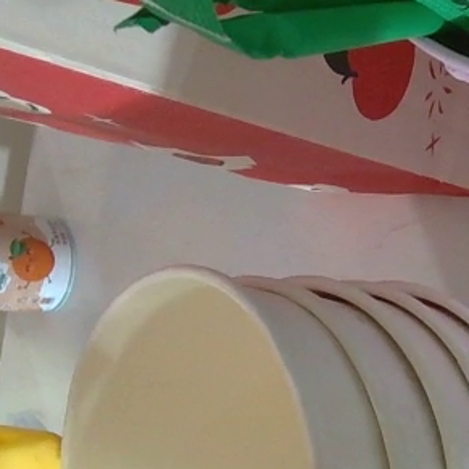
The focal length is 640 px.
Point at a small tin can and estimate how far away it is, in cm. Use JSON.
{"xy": [8, 261], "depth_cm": 43.6}
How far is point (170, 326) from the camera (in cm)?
14.4
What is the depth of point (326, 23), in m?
0.094
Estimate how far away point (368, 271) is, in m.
0.308
